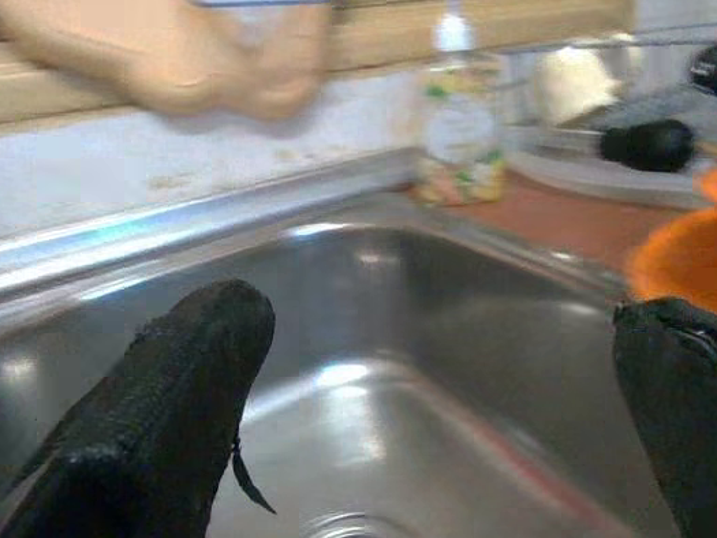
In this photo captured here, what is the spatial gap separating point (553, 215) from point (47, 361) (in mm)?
392

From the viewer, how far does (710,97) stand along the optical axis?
1.946 ft

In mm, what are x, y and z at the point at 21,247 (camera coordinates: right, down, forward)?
(-261, -16, 440)

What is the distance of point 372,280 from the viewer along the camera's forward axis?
18.52 inches

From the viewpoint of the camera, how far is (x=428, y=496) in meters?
0.402

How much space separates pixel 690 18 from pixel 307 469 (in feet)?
2.663

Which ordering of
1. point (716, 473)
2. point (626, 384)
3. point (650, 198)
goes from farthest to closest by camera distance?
point (650, 198) → point (626, 384) → point (716, 473)

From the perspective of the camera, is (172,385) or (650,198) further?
(650,198)

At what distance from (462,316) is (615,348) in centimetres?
33.0

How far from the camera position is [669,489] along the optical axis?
0.256 ft

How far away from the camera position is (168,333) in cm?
7.8

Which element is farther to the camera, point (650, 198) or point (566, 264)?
point (650, 198)

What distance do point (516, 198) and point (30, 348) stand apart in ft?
1.299

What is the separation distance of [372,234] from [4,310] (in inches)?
10.67

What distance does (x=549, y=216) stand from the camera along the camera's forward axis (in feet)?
1.469

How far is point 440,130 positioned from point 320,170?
0.442 feet

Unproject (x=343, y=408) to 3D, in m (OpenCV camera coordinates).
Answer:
(-0.012, 0.122, 0.479)

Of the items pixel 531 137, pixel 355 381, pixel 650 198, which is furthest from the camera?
pixel 531 137

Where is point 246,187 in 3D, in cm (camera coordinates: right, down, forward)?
(-10.3, -7.4, 51.6)

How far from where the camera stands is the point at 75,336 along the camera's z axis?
0.390 metres

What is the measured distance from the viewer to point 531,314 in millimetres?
360

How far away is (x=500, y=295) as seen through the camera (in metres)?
0.384

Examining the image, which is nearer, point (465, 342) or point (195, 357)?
point (195, 357)
